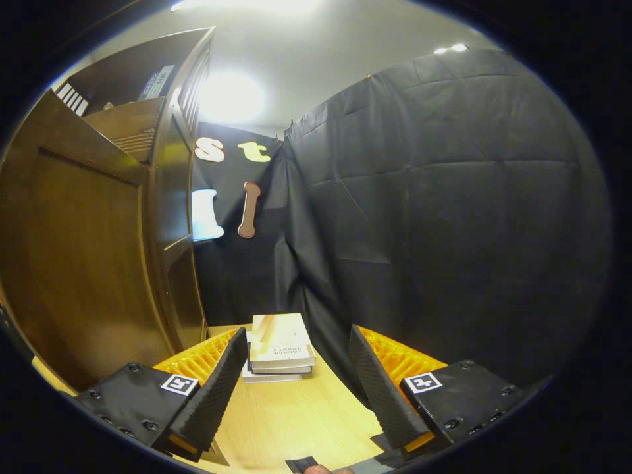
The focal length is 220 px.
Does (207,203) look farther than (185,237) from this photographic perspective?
Yes

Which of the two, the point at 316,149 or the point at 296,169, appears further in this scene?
the point at 296,169

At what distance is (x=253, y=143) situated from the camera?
125.3cm

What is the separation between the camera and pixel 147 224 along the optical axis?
23.2 centimetres

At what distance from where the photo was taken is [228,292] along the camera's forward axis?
88.4 centimetres

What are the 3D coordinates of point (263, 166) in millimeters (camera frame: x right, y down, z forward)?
(-312, -488, 1193)

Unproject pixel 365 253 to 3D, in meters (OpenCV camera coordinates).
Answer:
(0.188, 0.071, 0.774)

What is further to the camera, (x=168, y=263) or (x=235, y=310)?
(x=235, y=310)

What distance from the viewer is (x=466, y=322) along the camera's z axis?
1.480 feet

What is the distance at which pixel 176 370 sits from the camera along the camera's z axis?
6.8 cm

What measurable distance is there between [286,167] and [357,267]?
2.976ft

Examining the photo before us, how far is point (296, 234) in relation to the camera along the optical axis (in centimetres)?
117.6

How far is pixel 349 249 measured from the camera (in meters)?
0.845

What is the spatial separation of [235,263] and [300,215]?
0.474 m

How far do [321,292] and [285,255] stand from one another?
12.49 inches

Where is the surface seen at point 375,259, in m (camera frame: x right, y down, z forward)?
(0.217, 0.092, 0.738)

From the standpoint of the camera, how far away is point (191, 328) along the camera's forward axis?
15.37 inches

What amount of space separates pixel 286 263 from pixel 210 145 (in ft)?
2.961

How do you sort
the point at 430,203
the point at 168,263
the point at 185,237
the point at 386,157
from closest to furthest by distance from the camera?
1. the point at 168,263
2. the point at 185,237
3. the point at 430,203
4. the point at 386,157

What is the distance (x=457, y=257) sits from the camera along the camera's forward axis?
495mm

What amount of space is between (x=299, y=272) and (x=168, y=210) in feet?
3.074

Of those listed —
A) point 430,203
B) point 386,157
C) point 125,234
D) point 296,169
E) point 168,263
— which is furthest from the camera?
point 296,169

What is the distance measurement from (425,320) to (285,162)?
1.282m
